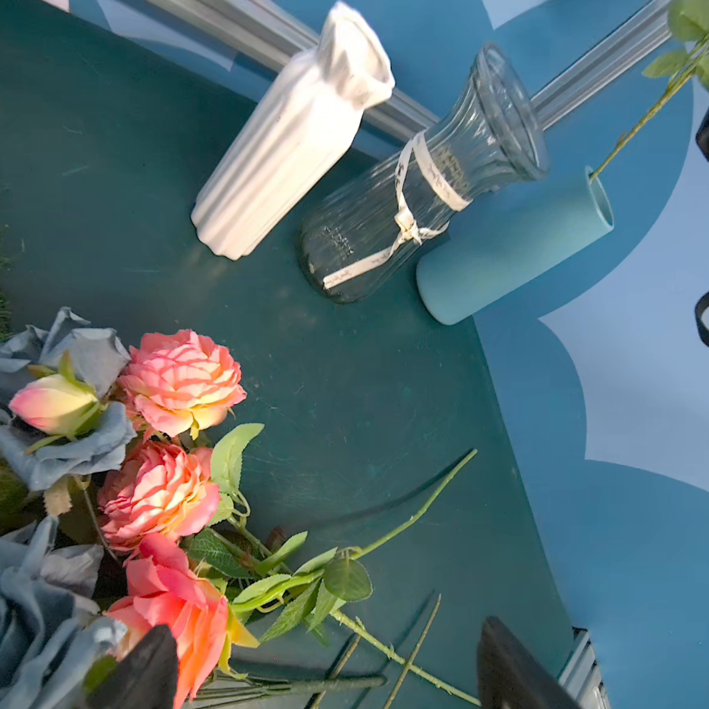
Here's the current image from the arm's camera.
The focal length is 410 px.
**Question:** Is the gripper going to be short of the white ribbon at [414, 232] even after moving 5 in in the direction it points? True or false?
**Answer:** true

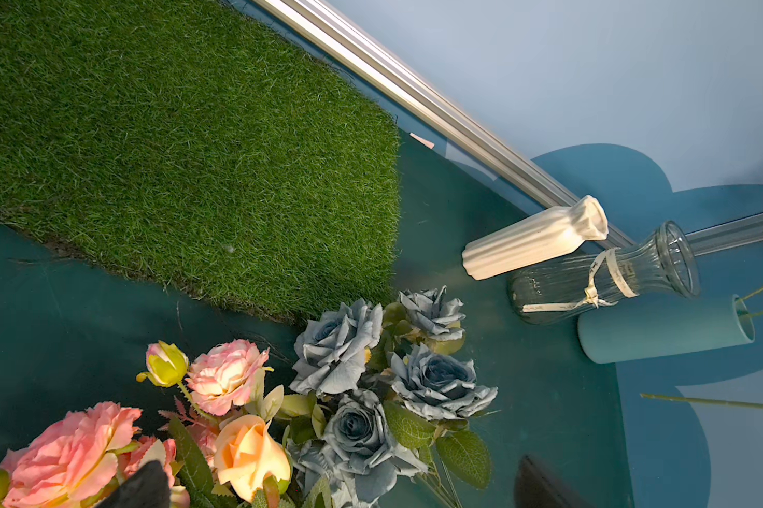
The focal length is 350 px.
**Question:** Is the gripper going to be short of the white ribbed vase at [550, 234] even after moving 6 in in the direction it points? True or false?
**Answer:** true

